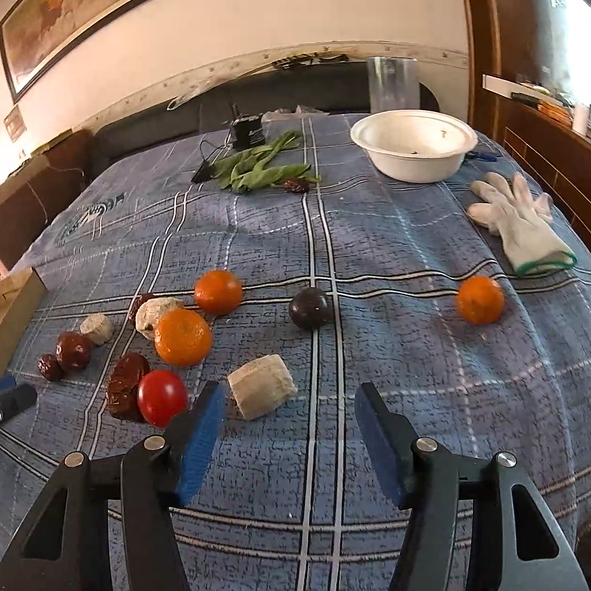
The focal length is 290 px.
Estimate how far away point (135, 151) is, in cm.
118.6
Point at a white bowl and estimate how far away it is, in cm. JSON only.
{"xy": [413, 145], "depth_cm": 29.4}
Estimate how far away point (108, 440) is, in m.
0.143
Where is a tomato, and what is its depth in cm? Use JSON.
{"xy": [162, 396], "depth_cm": 13.4}
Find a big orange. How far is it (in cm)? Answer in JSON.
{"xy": [182, 337], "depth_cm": 15.5}
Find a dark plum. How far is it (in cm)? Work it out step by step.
Pixel: (309, 308)
Edges: (291, 320), (329, 298)
Apparent size = √((329 − 291)² + (320 − 298)²) = 44 px
Actual size ≈ 2.6 cm
Distance from the camera = focal length × actual size / apparent size = 290 × 2.6 / 44 = 17.1 cm
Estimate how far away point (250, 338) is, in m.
0.178
